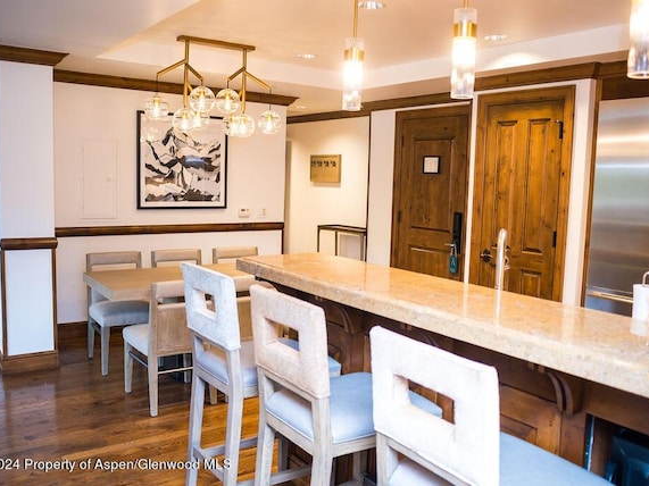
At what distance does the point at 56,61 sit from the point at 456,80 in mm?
3508

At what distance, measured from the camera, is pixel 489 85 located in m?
5.10

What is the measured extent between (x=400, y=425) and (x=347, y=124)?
6158 mm

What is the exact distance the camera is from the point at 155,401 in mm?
3891

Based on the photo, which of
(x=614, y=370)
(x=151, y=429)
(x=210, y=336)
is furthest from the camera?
(x=151, y=429)

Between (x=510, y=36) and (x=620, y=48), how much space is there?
0.72m

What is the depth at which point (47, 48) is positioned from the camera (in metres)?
4.38

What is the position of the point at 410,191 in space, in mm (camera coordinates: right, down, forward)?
(897, -537, 6352)

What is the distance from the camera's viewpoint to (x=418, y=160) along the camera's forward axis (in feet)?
20.5

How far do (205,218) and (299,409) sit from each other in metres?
4.34

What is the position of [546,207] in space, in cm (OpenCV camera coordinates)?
(176, -28, 484)

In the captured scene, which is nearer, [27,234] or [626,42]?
[626,42]

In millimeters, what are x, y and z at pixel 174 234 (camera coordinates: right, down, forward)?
(-1461, -83, 6020)

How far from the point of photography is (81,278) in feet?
18.3

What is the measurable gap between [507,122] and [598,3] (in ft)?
5.79

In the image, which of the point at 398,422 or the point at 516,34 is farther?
the point at 516,34

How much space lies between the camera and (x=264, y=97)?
6.29 metres

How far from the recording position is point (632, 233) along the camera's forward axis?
4051mm

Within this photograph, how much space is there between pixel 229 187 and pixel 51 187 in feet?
6.43

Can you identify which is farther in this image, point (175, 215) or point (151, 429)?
point (175, 215)

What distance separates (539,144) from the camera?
4868 mm

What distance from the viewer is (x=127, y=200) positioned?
5.75 meters

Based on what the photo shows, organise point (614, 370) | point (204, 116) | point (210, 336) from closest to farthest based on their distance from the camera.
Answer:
point (614, 370) → point (210, 336) → point (204, 116)
